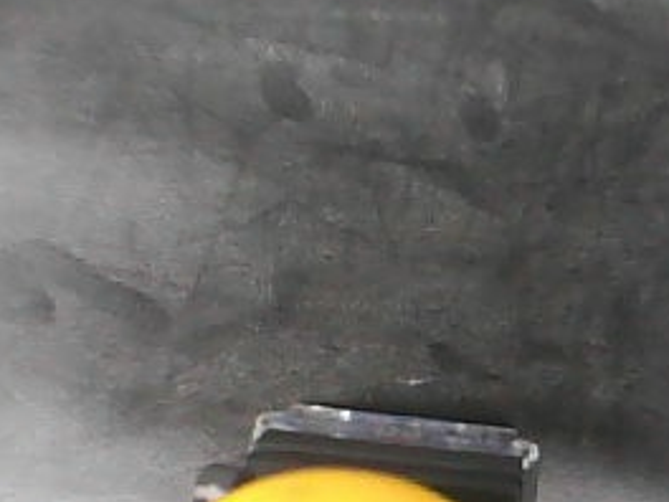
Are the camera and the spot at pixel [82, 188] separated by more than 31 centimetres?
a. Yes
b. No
b
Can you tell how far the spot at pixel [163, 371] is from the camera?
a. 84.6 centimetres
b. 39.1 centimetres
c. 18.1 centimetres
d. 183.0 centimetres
c
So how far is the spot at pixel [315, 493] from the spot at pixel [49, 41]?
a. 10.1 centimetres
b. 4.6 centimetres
a
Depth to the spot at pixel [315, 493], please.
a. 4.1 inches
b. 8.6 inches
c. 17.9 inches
a
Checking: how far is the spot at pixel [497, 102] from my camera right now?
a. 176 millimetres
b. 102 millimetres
a
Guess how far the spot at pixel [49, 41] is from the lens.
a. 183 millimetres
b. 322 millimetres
a
